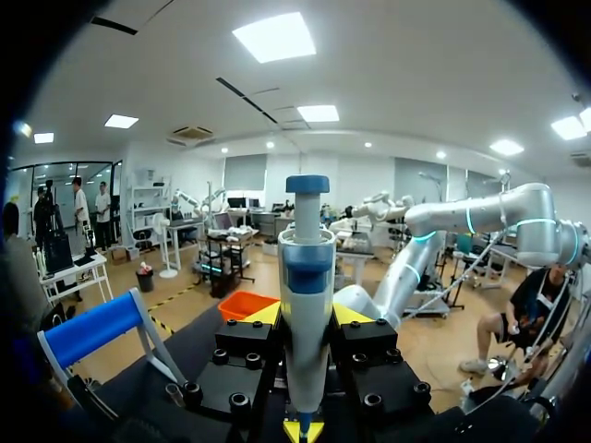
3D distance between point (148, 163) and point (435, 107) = 5.7 metres
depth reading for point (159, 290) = 2.0 metres
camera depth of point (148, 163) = 3.3 metres
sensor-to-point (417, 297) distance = 1.8 metres
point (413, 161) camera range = 4.6 metres
